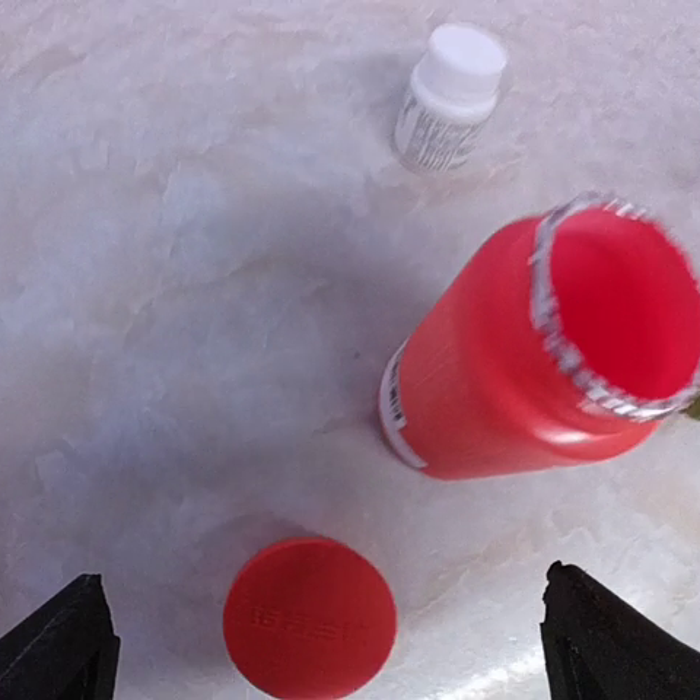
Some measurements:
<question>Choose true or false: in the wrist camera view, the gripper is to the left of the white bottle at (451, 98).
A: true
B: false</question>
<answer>A: true</answer>
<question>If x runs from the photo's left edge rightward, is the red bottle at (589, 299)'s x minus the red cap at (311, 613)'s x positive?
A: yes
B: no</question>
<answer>A: yes</answer>
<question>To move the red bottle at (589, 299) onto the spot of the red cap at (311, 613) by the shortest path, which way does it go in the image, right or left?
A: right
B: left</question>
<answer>B: left</answer>
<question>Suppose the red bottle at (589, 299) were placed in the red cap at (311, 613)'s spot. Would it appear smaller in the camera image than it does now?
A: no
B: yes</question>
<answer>B: yes</answer>
